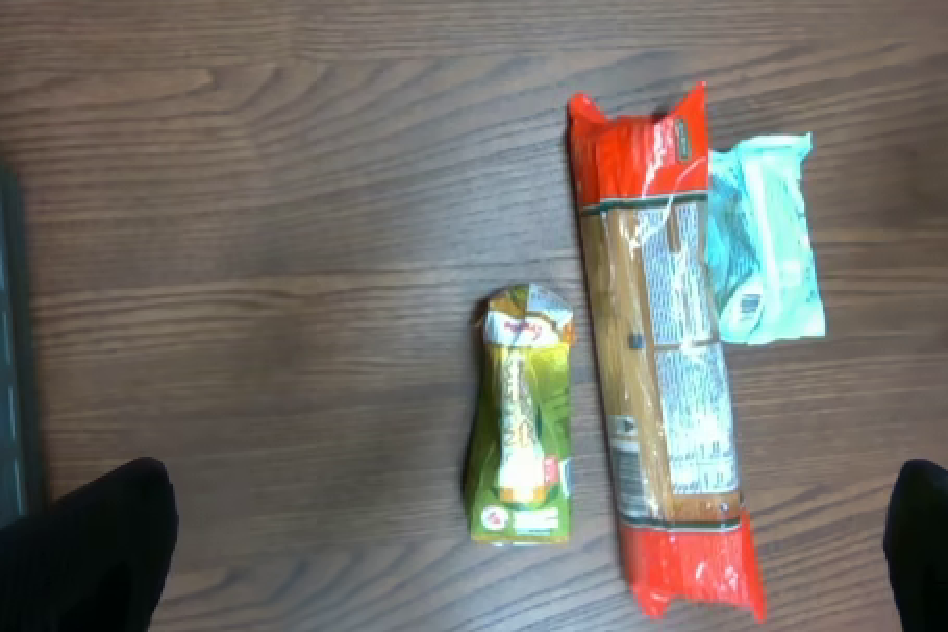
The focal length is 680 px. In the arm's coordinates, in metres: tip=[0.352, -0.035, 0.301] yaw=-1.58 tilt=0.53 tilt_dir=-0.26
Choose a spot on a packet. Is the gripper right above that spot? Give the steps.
Packet: at (638, 155)
Spot straight below the gripper: (440, 344)
Gap right in the picture ~ 0.104 m
Gap up in the picture ~ 0.106 m
Picture right, in the arm's axes = (cos(yaw), sin(yaw)) = (cos(-1.58), sin(-1.58)) = (-0.009, -1.000)
Picture up, in the arm's axes = (-sin(yaw), cos(yaw)) = (1.000, -0.009)
Move = gap right * picture right + gap up * picture up = 0.104 * (-0.009, -1.000) + 0.106 * (1.000, -0.009) = (0.105, -0.105) m
Target = tip + move = (0.352, -0.035) + (0.105, -0.105) = (0.457, -0.140) m
Distance to move = sqrt(0.105**2 + (-0.105)**2) = 0.148 m
Lined up (within 0.02 m)? 0.148 >= 0.02, so no
